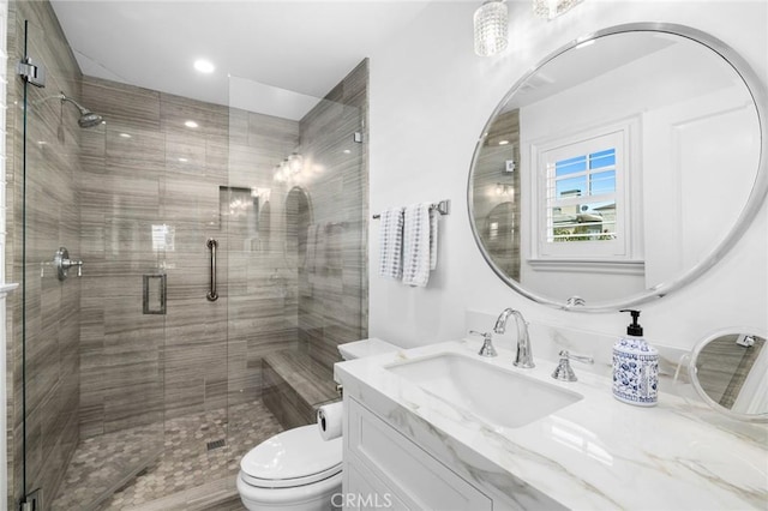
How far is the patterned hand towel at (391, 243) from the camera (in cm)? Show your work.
Endpoints: (394, 207), (391, 278)
Physical size ≈ 35.3 cm
Apparent size = √((394 - 391)² + (278 - 207)²) = 71 px
Focal length ≈ 350 px
Depth = focal length × physical size / apparent size = 350 × 35.3 / 71 = 174.0 cm
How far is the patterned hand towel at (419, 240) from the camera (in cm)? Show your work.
Endpoints: (421, 203), (419, 287)
Physical size ≈ 38.7 cm
Apparent size = √((421 - 419)² + (287 - 203)²) = 84 px
Depth = focal length × physical size / apparent size = 350 × 38.7 / 84 = 161.3 cm
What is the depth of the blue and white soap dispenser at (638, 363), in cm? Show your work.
Endpoints: (635, 309), (635, 405)
Physical size ≈ 22.2 cm
Apparent size = 405 - 309 = 96 px
Depth = focal length × physical size / apparent size = 350 × 22.2 / 96 = 80.9 cm
